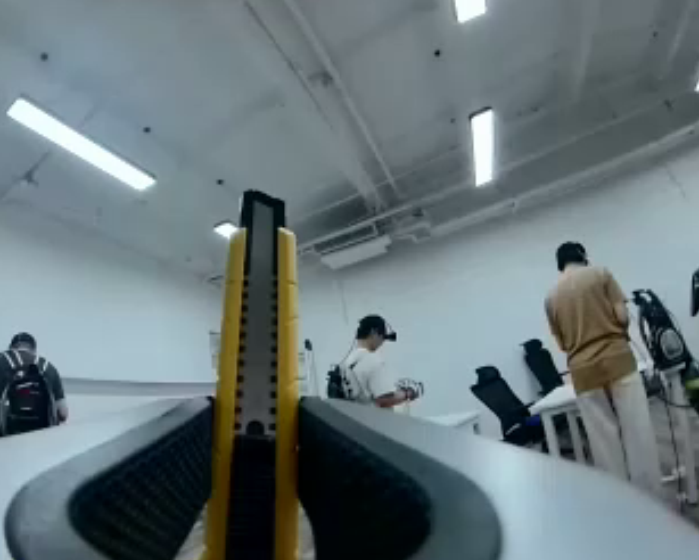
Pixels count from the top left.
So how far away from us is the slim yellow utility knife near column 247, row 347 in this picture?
~0.12 metres
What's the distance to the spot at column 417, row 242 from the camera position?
~4.32 metres
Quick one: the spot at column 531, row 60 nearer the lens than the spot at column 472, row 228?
yes
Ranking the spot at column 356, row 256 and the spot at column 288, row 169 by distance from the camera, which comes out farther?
the spot at column 356, row 256
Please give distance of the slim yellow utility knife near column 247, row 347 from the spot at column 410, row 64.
~3.05 metres
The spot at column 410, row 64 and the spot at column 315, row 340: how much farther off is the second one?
~1.93 metres
